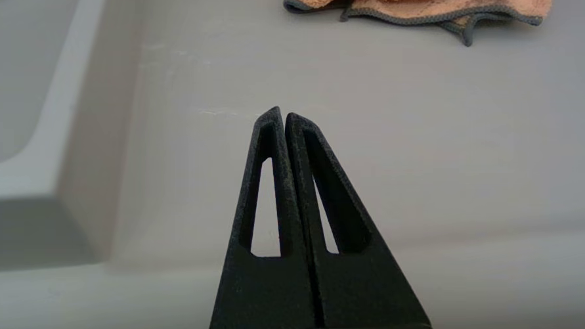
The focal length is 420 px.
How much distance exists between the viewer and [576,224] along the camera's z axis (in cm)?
21.4

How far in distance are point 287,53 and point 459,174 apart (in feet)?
0.41

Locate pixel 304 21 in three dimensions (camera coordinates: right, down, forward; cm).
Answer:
(0.8, -10.0, 29.1)

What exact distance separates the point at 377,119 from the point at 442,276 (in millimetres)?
93

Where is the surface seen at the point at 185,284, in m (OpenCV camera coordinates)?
(-0.047, 0.052, 0.185)

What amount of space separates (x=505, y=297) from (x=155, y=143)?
0.18m

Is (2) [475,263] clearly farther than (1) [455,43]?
No

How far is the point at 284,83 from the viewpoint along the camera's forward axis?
0.840ft

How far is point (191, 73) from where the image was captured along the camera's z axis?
0.26 metres

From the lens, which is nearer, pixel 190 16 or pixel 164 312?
pixel 164 312

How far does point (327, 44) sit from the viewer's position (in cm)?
27.8

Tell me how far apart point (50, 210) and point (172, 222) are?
2.25 inches

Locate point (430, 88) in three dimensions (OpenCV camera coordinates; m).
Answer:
(0.083, -0.046, 0.260)

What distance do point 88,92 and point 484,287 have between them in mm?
202

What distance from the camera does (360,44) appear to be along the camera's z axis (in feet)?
0.92

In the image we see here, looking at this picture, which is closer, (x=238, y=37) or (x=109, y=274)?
(x=109, y=274)

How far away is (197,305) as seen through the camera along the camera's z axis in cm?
18.2

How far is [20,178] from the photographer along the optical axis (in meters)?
0.16

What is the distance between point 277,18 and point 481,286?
20.5cm

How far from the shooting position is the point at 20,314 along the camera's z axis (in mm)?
181

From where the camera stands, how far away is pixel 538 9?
275 mm
